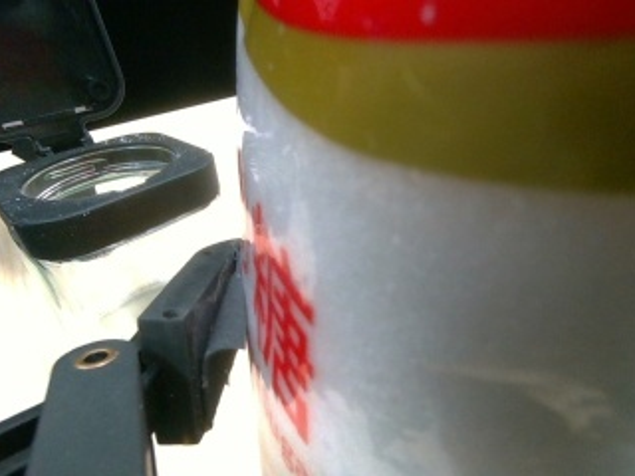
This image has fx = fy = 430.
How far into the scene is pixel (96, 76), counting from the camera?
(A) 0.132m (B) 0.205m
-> (B)
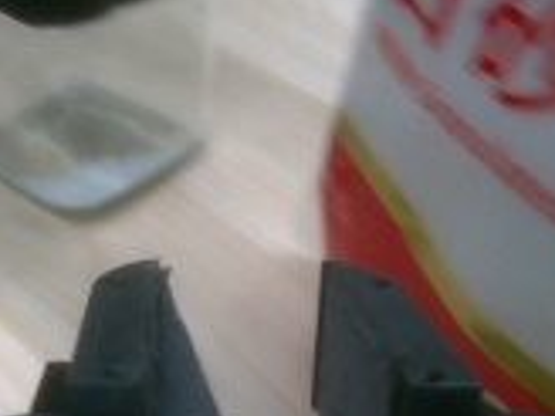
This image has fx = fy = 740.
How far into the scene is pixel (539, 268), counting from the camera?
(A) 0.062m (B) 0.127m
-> (B)
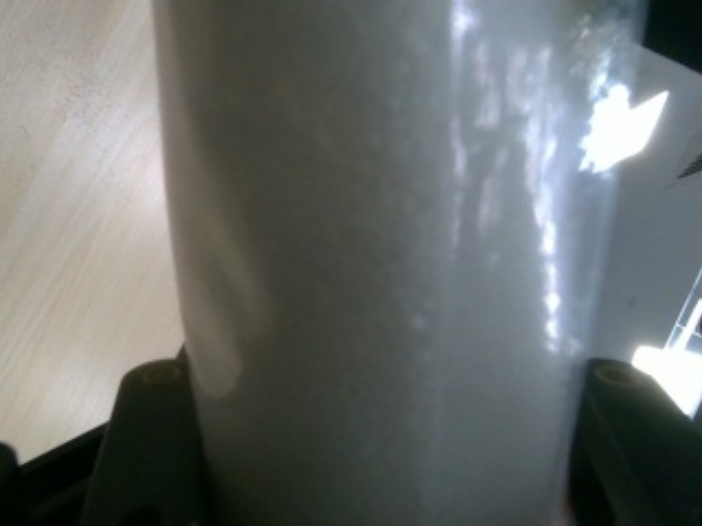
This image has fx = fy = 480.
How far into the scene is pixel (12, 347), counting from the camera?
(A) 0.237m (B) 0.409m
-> (A)
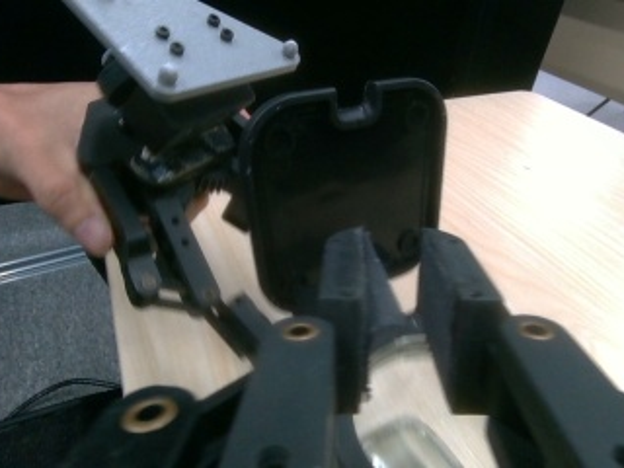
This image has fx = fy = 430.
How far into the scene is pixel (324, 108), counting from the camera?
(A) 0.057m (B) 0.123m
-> (B)
